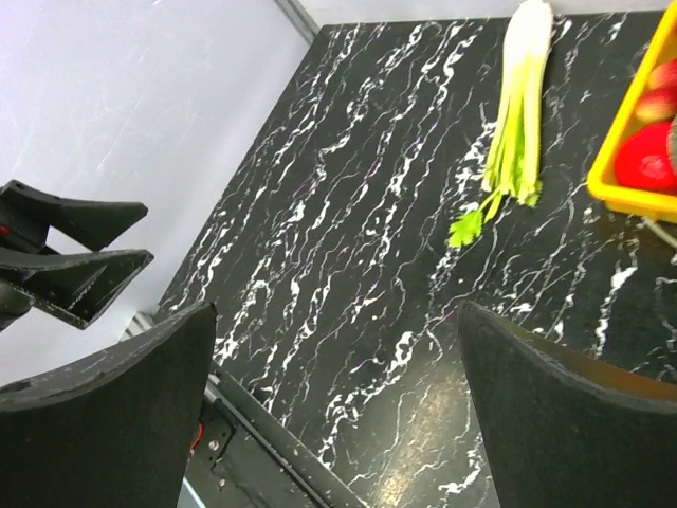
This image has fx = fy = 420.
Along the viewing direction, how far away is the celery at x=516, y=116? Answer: 533mm
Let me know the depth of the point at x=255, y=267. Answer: 733mm
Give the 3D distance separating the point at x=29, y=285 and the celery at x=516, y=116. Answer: 555mm
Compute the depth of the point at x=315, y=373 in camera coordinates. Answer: 583mm
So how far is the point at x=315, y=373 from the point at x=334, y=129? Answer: 433mm
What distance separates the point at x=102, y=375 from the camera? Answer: 82mm
